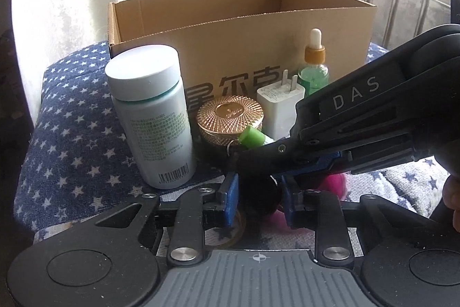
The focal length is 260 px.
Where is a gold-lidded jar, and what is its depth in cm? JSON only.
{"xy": [230, 115], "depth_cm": 20.2}
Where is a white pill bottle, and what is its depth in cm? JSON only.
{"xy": [153, 112], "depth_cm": 14.6}
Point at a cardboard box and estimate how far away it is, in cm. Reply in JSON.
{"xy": [243, 53], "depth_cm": 21.1}
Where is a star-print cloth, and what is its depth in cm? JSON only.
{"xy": [74, 112], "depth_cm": 26.2}
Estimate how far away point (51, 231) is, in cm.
14.1
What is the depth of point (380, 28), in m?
1.058
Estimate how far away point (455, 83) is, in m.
0.064
